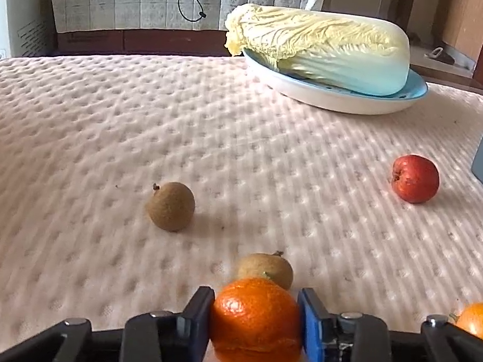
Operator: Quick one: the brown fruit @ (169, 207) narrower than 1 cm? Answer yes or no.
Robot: no
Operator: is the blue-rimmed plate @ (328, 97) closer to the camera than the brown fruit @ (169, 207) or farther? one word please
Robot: farther
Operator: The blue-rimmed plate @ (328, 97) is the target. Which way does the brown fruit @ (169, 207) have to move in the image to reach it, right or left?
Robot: right
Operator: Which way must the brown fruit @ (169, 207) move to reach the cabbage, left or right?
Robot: right
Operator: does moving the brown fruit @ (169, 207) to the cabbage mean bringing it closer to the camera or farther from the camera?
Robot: farther
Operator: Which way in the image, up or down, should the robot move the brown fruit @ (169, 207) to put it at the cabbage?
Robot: up
